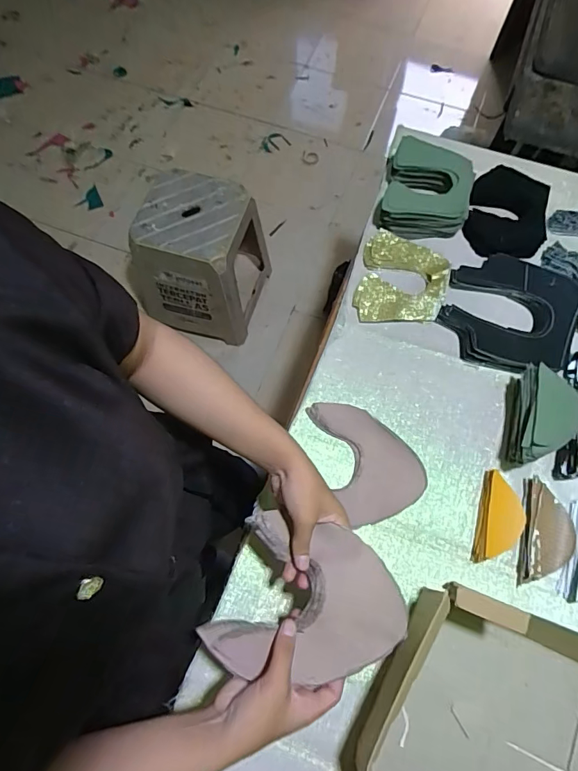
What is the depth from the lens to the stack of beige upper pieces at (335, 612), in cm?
42.7
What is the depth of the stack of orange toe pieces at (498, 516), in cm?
54.8
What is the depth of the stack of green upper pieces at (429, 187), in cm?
72.4
